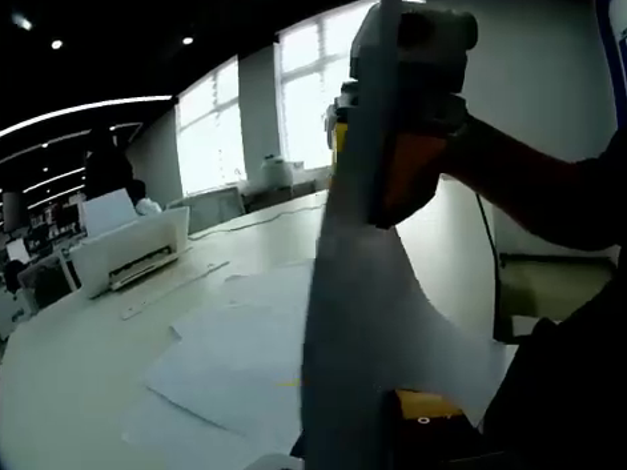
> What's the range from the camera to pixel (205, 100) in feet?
about 11.4 ft
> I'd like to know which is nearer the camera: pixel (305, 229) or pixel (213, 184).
pixel (305, 229)
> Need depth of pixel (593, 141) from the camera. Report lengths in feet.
about 4.2 ft
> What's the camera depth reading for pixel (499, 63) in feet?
about 5.2 ft
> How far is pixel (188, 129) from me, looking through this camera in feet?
about 12.5 ft
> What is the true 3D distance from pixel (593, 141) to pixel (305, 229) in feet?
about 7.6 ft
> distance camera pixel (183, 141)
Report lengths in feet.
about 12.9 ft
